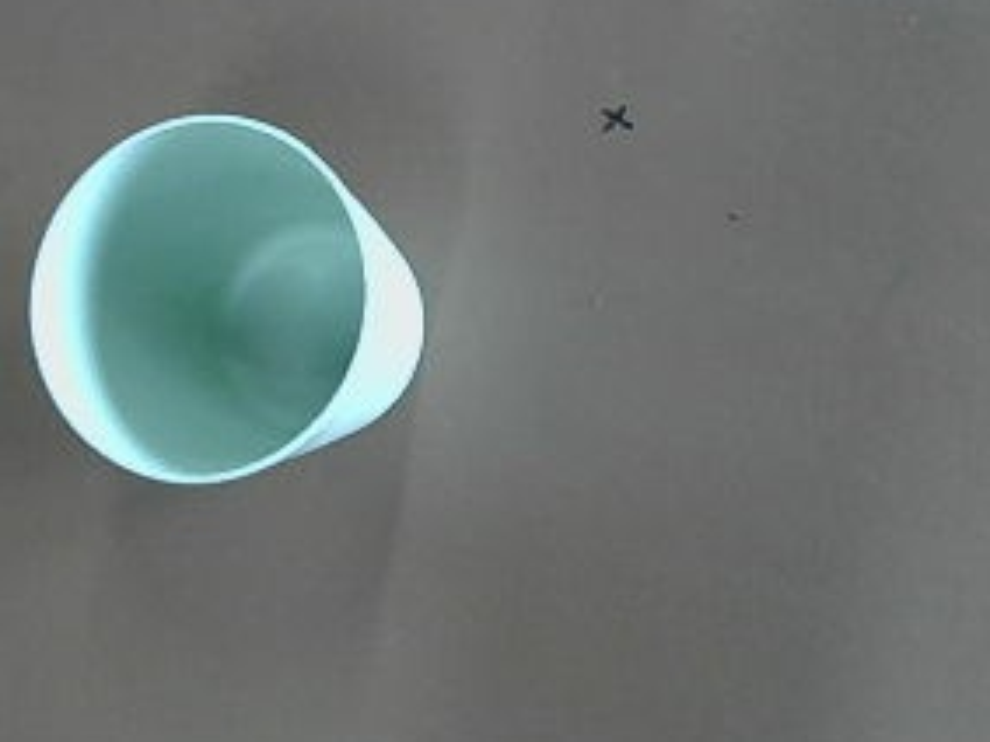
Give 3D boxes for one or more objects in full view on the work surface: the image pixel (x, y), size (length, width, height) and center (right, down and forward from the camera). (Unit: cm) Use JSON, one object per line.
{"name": "light green cup", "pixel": [211, 302], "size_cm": [7.7, 7.3, 7.8], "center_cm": [-5.3, -1.4, 37.3]}

